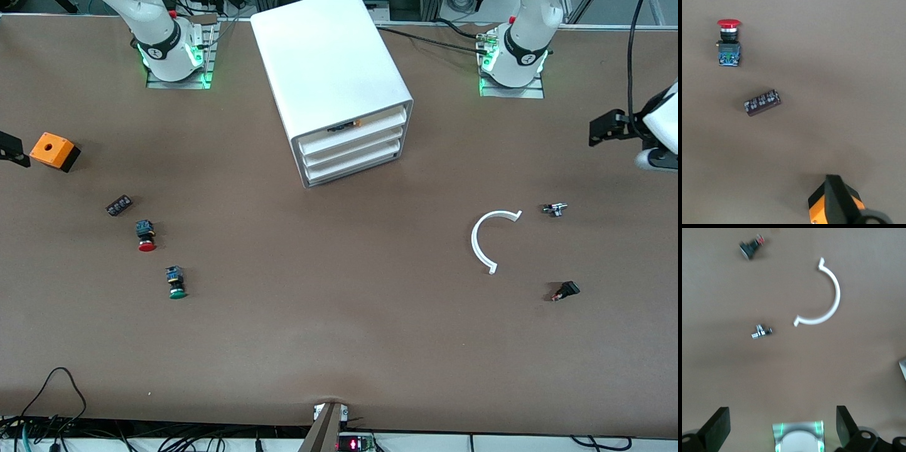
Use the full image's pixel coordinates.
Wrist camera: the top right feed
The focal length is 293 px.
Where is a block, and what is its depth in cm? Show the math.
Pixel: (763, 102)
Edges: (745, 109), (779, 95)
Size in the image = √((779 − 745)² + (109 − 95)²) = 37 px
Actual size ≈ 6.7 cm
Depth = focal length × actual size / size in the image = 293 × 6.7 / 37 = 53.1 cm
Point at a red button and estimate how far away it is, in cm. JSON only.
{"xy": [729, 41], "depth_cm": 50.1}
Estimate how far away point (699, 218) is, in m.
0.62
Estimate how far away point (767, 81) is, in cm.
53.8
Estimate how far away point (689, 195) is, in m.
0.61
